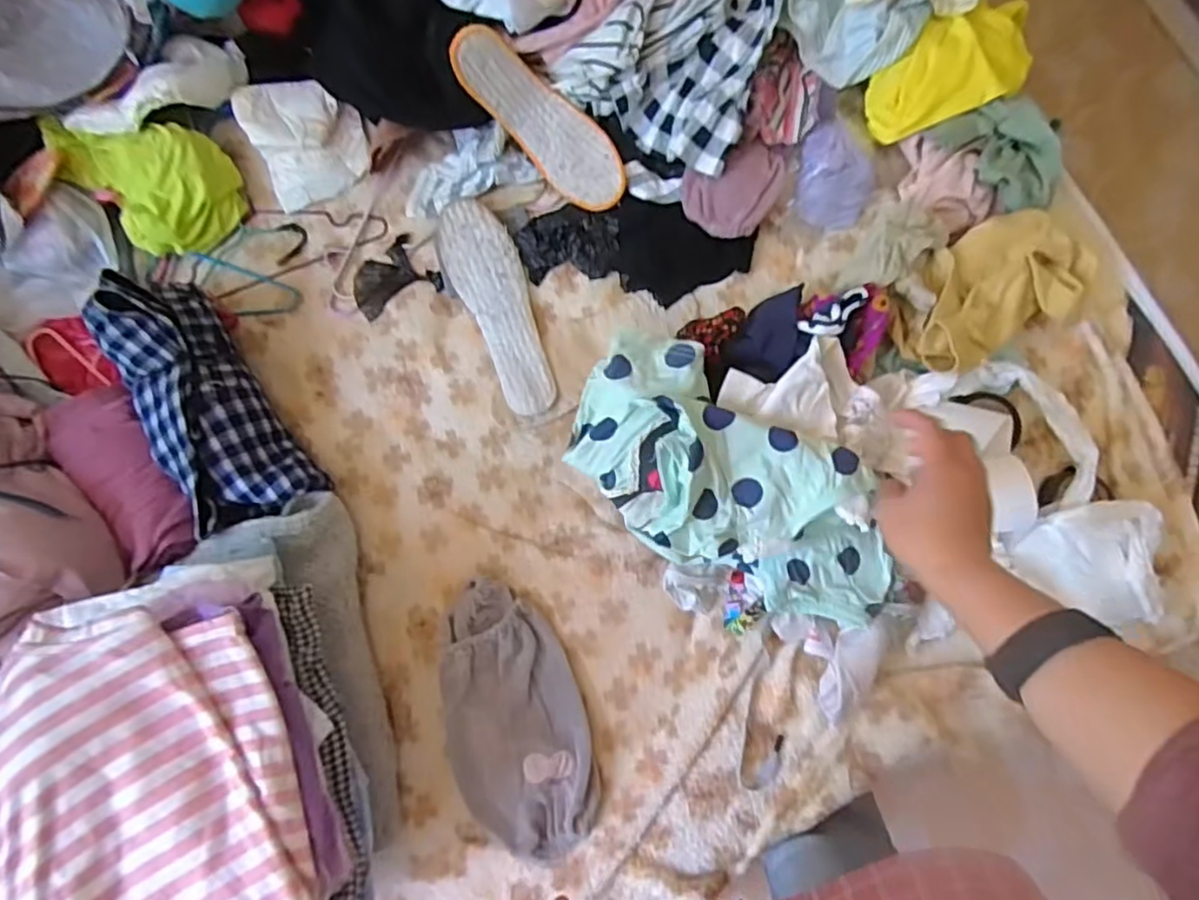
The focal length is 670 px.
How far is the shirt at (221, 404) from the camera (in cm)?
69.5
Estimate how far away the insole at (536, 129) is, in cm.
71.6
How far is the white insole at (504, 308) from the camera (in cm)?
74.4
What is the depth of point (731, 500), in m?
0.566
